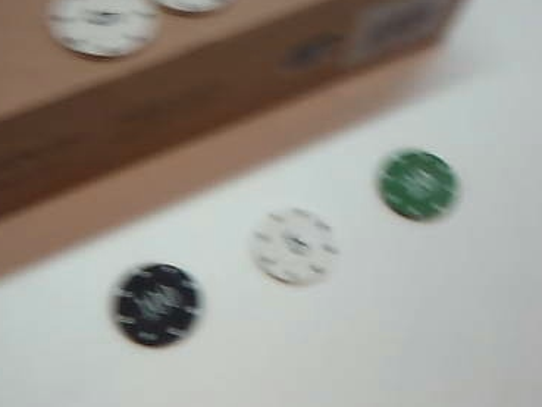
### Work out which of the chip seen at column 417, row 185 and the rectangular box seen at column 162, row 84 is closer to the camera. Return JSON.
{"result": "rectangular box"}

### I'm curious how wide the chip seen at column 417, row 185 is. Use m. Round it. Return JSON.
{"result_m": 0.04}

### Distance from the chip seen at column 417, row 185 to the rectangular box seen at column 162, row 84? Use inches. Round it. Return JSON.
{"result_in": 5}

